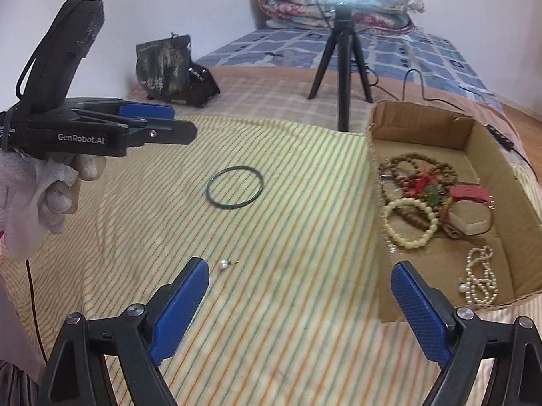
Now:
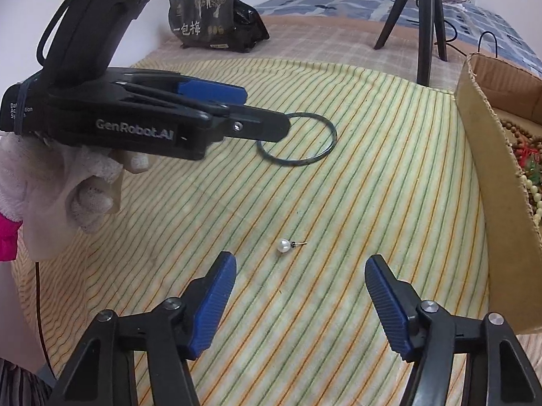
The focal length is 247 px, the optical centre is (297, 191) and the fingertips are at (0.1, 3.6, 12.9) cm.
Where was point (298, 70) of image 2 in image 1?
[239, 126]
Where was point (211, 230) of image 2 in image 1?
[176, 256]
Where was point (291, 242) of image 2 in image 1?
[228, 262]
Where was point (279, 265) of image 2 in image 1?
[221, 277]
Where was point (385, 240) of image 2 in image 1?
[292, 257]
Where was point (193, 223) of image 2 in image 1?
[163, 251]
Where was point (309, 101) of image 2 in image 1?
[246, 155]
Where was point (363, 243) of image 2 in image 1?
[277, 260]
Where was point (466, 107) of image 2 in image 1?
[368, 150]
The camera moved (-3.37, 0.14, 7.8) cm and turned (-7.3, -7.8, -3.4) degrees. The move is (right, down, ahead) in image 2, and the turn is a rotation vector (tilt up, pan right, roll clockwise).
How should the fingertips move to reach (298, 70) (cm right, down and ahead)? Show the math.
Match in image 1: (239, 126)
Lens distortion: too large to triangulate
Estimated depth ≈ 29.0 cm
Right of the camera ≈ 0.0 cm
Down from the camera ≈ -15.6 cm
From the fingertips = (right, down, depth) - fingertips = (0.0, -15.6, 29.0) - (0.1, 3.6, 12.9) = (-0.1, -19.2, 16.1) cm
Between the fingers? no
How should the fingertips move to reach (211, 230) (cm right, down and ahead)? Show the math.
Match in image 1: (176, 256)
Lens distortion: too large to triangulate
Estimated depth ≈ 17.1 cm
Right of the camera ≈ -6.3 cm
Down from the camera ≈ 2.9 cm
From the fingertips = (right, down, depth) - fingertips = (-6.3, 2.9, 17.1) - (0.1, 3.6, 12.9) = (-6.4, -0.7, 4.2) cm
Between the fingers? no
